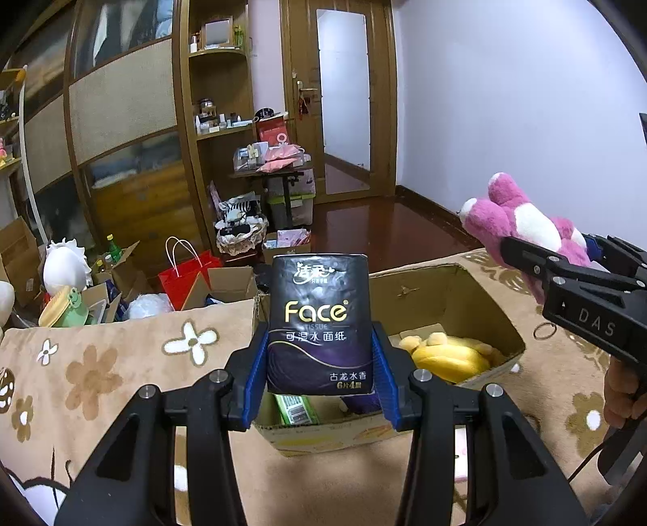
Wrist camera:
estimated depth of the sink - no sink in view
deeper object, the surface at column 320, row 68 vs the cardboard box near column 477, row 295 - the surface at column 320, row 68
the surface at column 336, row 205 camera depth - 2.0m
